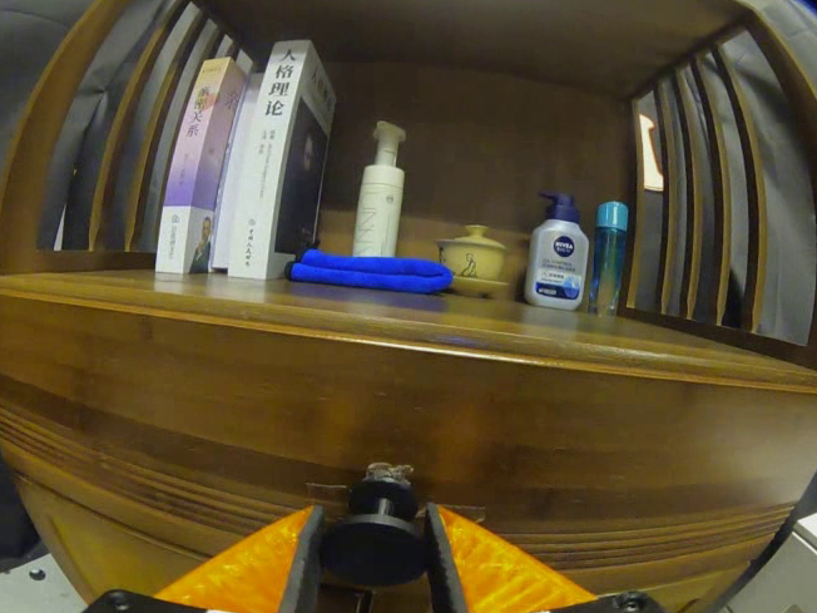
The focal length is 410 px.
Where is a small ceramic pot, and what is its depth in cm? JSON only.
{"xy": [473, 258], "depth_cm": 38.4}
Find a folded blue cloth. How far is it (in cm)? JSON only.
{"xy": [370, 273], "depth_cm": 32.6}
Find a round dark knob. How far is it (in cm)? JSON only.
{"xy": [375, 537], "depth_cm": 11.9}
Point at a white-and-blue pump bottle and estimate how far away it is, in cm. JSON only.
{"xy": [556, 255], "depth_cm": 38.1}
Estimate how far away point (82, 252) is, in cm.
24.0
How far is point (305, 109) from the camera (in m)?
0.306
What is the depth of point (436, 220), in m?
0.472
